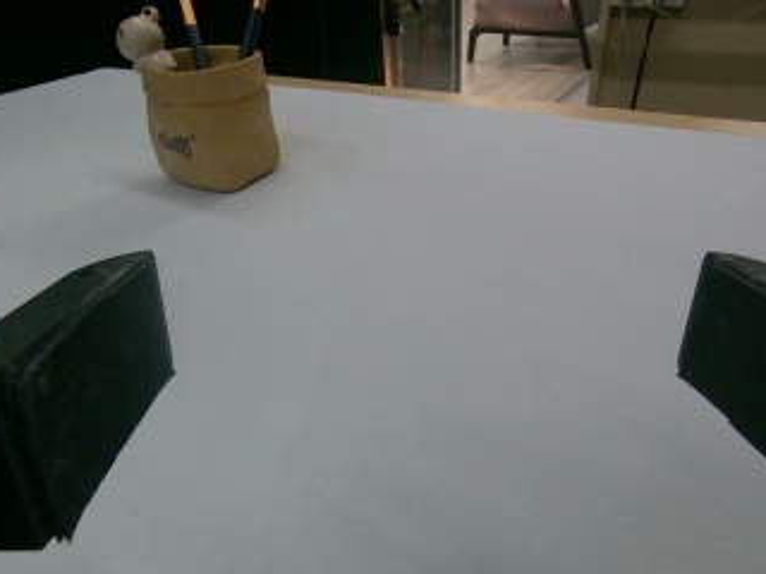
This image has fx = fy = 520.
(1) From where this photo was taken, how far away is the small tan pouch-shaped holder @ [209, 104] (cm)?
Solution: 30.5 centimetres
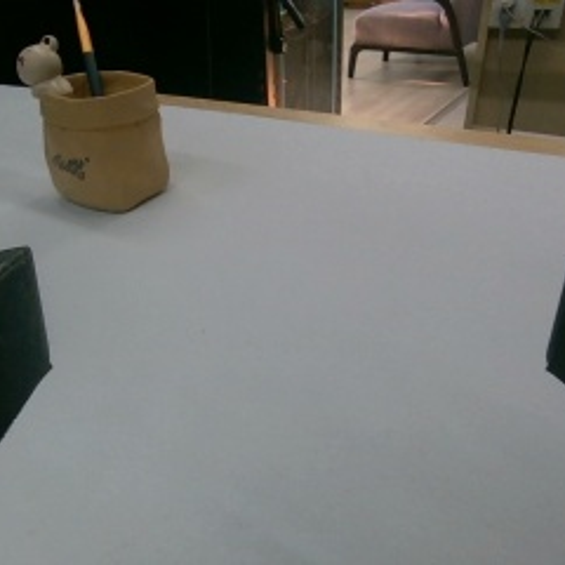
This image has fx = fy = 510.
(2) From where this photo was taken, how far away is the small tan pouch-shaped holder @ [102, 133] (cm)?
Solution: 31.4 centimetres
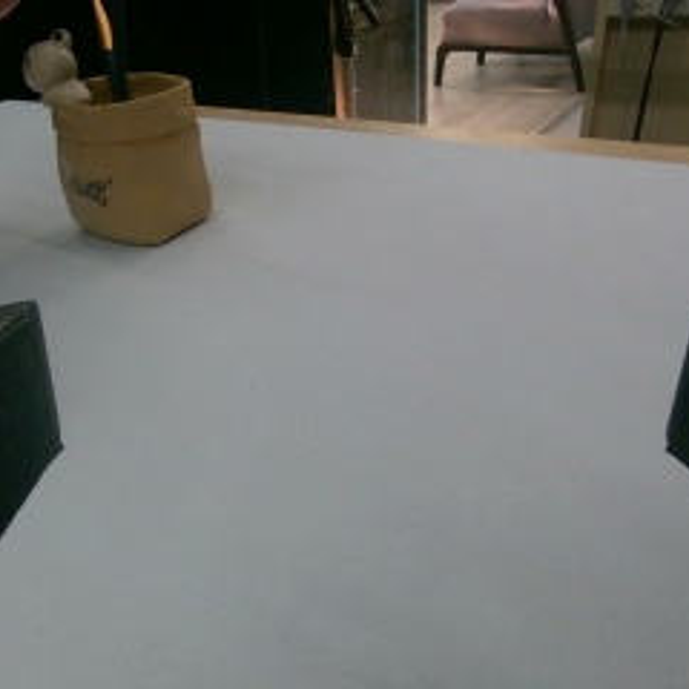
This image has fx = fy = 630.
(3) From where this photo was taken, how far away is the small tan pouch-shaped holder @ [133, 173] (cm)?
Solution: 31.9 centimetres
